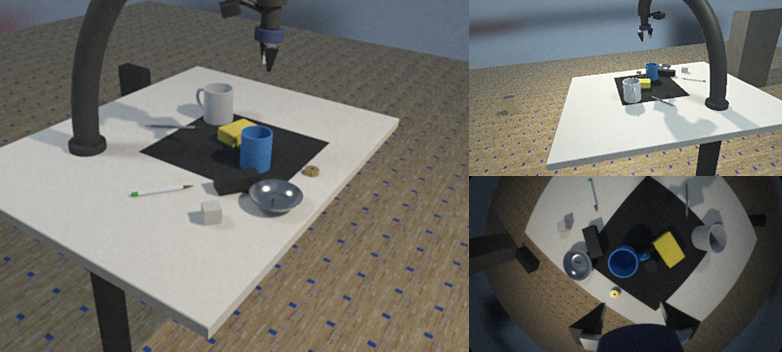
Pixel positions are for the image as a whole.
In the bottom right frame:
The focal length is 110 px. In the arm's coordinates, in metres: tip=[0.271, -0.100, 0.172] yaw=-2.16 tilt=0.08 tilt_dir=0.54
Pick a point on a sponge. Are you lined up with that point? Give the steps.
Sponge: pixel (668, 248)
Spot straight below the gripper: (633, 261)
Offset right in the picture ≈ 0.098 m
Offset up in the picture ≈ 0.045 m
Picture right, in the arm's axes = (cos(yaw), sin(yaw)) = (cos(-2.16), sin(-2.16)) = (-0.556, -0.831)
Picture up, in the arm's axes = (-sin(yaw), cos(yaw)) = (0.831, -0.556)
Move = offset right × picture right + offset up × picture up = 0.098 × (-0.556, -0.831) + 0.045 × (0.831, -0.556) = (-0.017, -0.106) m
Target = tip + move = (0.271, -0.100) + (-0.017, -0.106) = (0.254, -0.206) m
Distance to move = √((-0.017)² + (-0.106)²) = 0.107 m
Lined up (within 0.02 m)? 0.107 ≥ 0.02, so no
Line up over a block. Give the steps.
Block: pixel (593, 241)
Spot straight below the gripper: (633, 261)
Offset right in the picture ≈ -0.114 m
Offset up in the picture ≈ 0.064 m
Picture right, in the arm's axes = (cos(yaw), sin(yaw)) = (cos(-2.16), sin(-2.16)) = (-0.556, -0.831)
Picture up, in the arm's axes = (-sin(yaw), cos(yaw)) = (0.831, -0.556)
Move = offset right × picture right + offset up × picture up = -0.114 × (-0.556, -0.831) + 0.064 × (0.831, -0.556) = (0.117, 0.059) m
Target = tip + move = (0.271, -0.100) + (0.117, 0.059) = (0.388, -0.041) m
Distance to move = √(0.117² + 0.059²) = 0.131 m
Lined up before moving (within 0.02 m)? 0.131 ≥ 0.02, so no
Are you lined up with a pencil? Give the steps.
Pencil: pixel (592, 193)
Spot straight below the gripper: (633, 261)
Offset right in the picture ≈ -0.128 m
Offset up in the picture ≈ 0.221 m
Picture right, in the arm's axes = (cos(yaw), sin(yaw)) = (cos(-2.16), sin(-2.16)) = (-0.556, -0.831)
Picture up, in the arm's axes = (-sin(yaw), cos(yaw)) = (0.831, -0.556)
Move = offset right × picture right + offset up × picture up = -0.128 × (-0.556, -0.831) + 0.221 × (0.831, -0.556) = (0.255, -0.017) m
Target = tip + move = (0.271, -0.100) + (0.255, -0.017) = (0.526, -0.117) m
Distance to move = √(0.255² + (-0.017)²) = 0.256 m
Lined up (within 0.02 m)? 0.256 ≥ 0.02, so no
